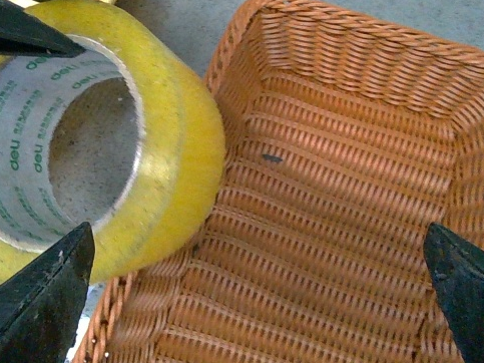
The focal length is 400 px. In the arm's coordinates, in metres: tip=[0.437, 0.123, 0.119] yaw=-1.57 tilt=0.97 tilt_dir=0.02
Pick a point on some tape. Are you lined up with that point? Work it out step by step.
Tape: at (167, 148)
Going straight down, the gripper lands at: (232, 296)
Error right in the image: about -0.025 m
Error up in the image: about 0.032 m
Image right, in the arm's axes = (cos(yaw), sin(yaw)) = (cos(-1.57), sin(-1.57)) = (0.001, -1.000)
Image up, in the arm's axes = (-sin(yaw), cos(yaw)) = (1.000, 0.001)
Move = error right * image right + error up * image up = -0.025 * (0.001, -1.000) + 0.032 * (1.000, 0.001) = (0.032, 0.025) m
Target = tip + move = (0.437, 0.123) + (0.032, 0.025) = (0.469, 0.148) m
Distance to move = sqrt(0.032^2 + 0.025^2) = 0.041 m
Lined up (within 0.02 m)? 0.041 >= 0.02, so no
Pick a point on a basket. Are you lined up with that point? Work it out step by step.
Basket: at (359, 199)
Going straight down, the gripper lands at: (232, 296)
Error right in the image: about 0.097 m
Error up in the image: about 0.071 m
Image right, in the arm's axes = (cos(yaw), sin(yaw)) = (cos(-1.57), sin(-1.57)) = (0.001, -1.000)
Image up, in the arm's axes = (-sin(yaw), cos(yaw)) = (1.000, 0.001)
Move = error right * image right + error up * image up = 0.097 * (0.001, -1.000) + 0.071 * (1.000, 0.001) = (0.071, -0.097) m
Target = tip + move = (0.437, 0.123) + (0.071, -0.097) = (0.508, 0.026) m
Distance to move = sqrt(0.071^2 + (-0.097)^2) = 0.120 m
Lined up (within 0.02 m)? 0.120 >= 0.02, so no
